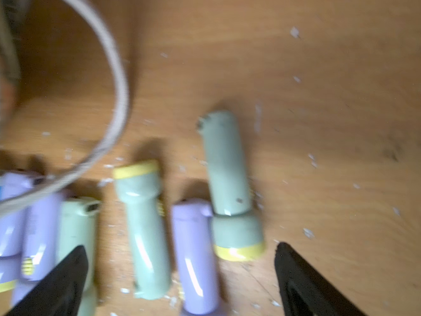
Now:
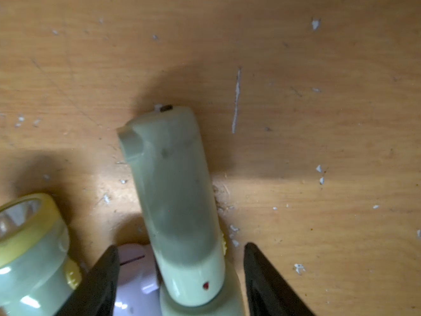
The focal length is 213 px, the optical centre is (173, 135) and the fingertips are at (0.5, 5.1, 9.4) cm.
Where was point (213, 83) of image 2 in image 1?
[244, 106]
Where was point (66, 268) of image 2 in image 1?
[159, 200]
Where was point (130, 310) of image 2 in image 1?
[194, 219]
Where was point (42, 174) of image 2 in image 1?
[151, 151]
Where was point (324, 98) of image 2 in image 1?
[307, 115]
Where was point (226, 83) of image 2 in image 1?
[251, 106]
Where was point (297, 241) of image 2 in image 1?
[304, 209]
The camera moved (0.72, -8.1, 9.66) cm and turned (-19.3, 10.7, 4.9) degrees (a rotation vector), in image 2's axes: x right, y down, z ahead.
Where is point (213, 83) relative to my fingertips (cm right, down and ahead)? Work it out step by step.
Match in image 1: (244, 106)
Lens distortion: small
Corrected for the turn = (244, 106) rotated by (19.3, -10.7, -4.9) degrees = (201, 24)
Parallax in y = 24 − 83 = -59 px
Pixels from centre = 24 − 135 = -111 px
Depth = (focal length × move down − pixels from centre × move ahead) / parallax = (213 × (-8.1) − (-111) × 9.66) / (-59) = (-1725.3 − (-1072.26)) / (-59) = -653.04 / (-59) = 11.1 cm
Right of the camera = (x − centre x) × depth / focal length = (213 − 173) × 11.1 / 213 = 2.1 cm
Down from the camera = (y − centre y) × depth / focal length = (83 − 135) × 11.1 / 213 = -2.7 cm
Offset = (right, down, depth) − fingertips = (2.1, -2.7, 11.1) − (0.5, 5.1, 9.4) = (1.6, -7.8, 1.7) cm
Is that point where the fingertips would close? no
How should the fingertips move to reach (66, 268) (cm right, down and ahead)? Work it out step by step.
Match in image 1: (159, 200)
Lens distortion: small
Corrected for the turn = (159, 200) rotated by (19.3, -10.7, -4.9) degrees = (122, 130)
Parallax in y = 130 − 268 = -138 px
Pixels from centre = 130 − 135 = -5 px
Depth = (focal length × move down − pixels from centre × move ahead) / parallax = (213 × (-8.1) − (-5) × 9.66) / (-138) = (-1725.3 − (-48.3)) / (-138) = -1677 / (-138) = 12.2 cm
Right of the camera ≈ -6.2 cm
Down from the camera ≈ 7.1 cm
Offset = (right, down, depth) − fingertips = (-6.2, 7.1, 12.2) − (0.5, 5.1, 9.4) = (-6.7, 2.0, 2.8) cm
Is that point where the fingertips would close? no
